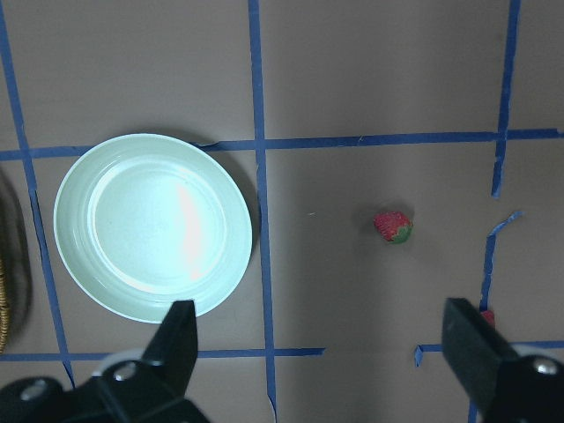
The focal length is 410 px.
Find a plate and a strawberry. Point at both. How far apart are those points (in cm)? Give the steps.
Plate: pixel (153, 231), depth ≈ 42.7 cm
Strawberry: pixel (394, 226), depth ≈ 40.1 cm
Difference in the image plane ≈ 24.3 cm
Depth difference = 42.7 − 40.1 = 2.6 cm
Straight-line distance = √(difference in the image plane² + depth difference²) = √(24.3² + 2.6²) = 24.4 cm
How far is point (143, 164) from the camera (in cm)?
40.8
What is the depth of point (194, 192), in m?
0.42
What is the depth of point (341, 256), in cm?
43.7
